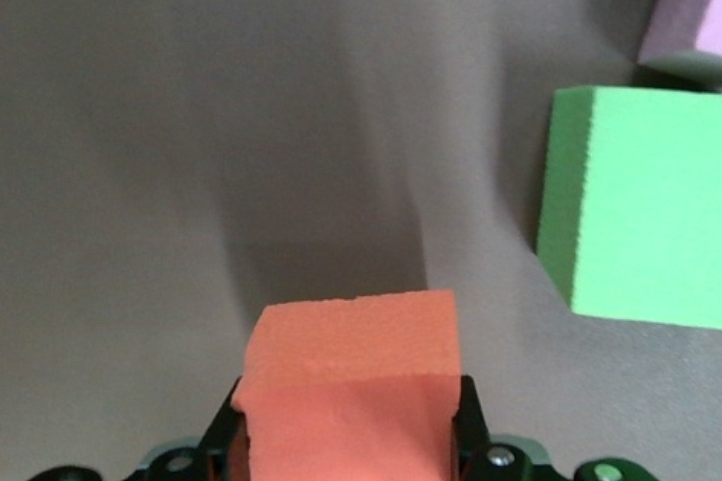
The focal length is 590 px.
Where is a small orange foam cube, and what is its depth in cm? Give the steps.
Position in the image: (350, 408)
Endpoints: (240, 421), (452, 421)
Apparent size = 452 - 240 = 212 px
Real size ≈ 4.9 cm
Distance from the camera = focal length · real size / apparent size = 590 · 4.9 / 212 = 13.6 cm
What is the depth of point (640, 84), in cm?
20.2
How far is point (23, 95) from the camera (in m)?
0.230
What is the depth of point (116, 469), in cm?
24.6
